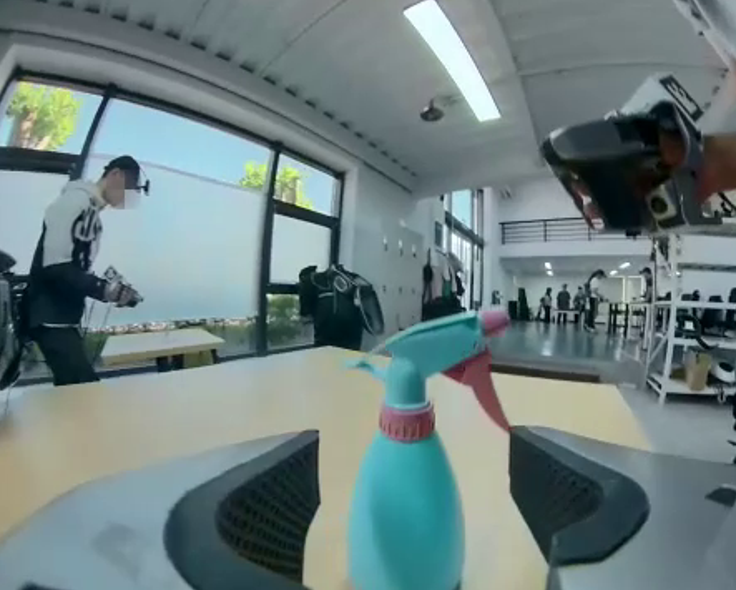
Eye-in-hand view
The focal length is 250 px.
Which is at a greater distance from the camera, the surface at (258, 172) or the surface at (615, 188)? Answer: surface at (258, 172)
Hey, which is nearer the camera, the surface at (585, 157) or the surface at (241, 195)? Answer: surface at (585, 157)
Has the surface at (230, 190) got more than 3 m of space between it and the camera? Answer: No
Give an estimate of the distance between the surface at (386, 206) and the surface at (341, 236). In m, please. Answer: 0.81
Where along the depth axis is the surface at (386, 206), counting from the camera, in m? Answer: 3.45
Looking at this photo, what's the depth of the surface at (341, 236), in m? Answer: 3.21
Q: distance between the surface at (258, 172) and the surface at (241, 195), in m? Answer: 0.32
